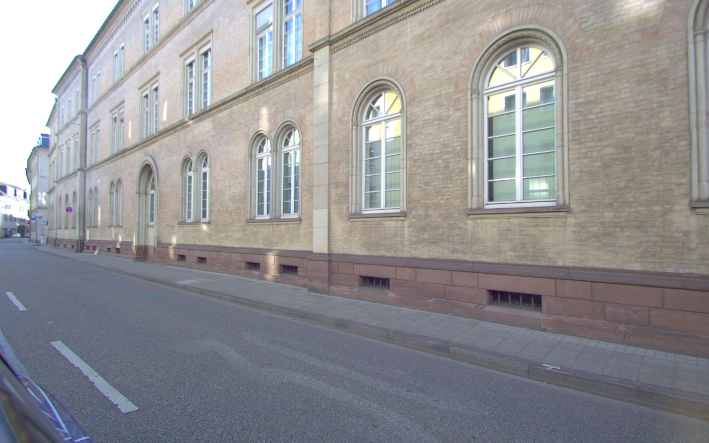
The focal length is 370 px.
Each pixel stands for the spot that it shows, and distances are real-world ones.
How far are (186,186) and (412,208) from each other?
38.7 ft

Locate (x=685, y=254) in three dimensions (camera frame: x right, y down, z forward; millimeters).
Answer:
(4016, 391, 4608)

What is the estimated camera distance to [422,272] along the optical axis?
22.9 ft

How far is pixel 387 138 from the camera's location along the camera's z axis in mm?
8091

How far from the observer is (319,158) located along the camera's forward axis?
29.5ft

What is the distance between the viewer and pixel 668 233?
4730mm

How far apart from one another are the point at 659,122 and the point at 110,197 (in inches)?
1034

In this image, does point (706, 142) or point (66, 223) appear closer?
point (706, 142)

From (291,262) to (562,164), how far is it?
6.93 meters

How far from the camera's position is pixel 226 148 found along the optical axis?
42.5 feet

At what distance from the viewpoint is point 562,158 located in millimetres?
5542

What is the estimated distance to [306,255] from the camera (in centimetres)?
985

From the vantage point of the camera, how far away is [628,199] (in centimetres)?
497

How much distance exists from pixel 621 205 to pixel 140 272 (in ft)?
48.9

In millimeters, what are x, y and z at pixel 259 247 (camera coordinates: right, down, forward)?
(-2895, 770, 11392)

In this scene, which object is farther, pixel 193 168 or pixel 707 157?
pixel 193 168

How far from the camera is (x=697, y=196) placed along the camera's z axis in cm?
453

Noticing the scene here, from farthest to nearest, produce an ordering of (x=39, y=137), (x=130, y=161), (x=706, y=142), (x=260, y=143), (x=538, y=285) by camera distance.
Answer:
(x=39, y=137) > (x=130, y=161) > (x=260, y=143) > (x=538, y=285) > (x=706, y=142)

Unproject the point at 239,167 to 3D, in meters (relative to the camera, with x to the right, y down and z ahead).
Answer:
(-3.80, -1.74, 12.32)

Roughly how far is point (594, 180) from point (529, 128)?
4.28 ft

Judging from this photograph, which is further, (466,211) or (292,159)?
(292,159)

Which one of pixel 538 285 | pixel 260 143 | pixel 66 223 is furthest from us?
pixel 66 223

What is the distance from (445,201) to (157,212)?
14964 millimetres
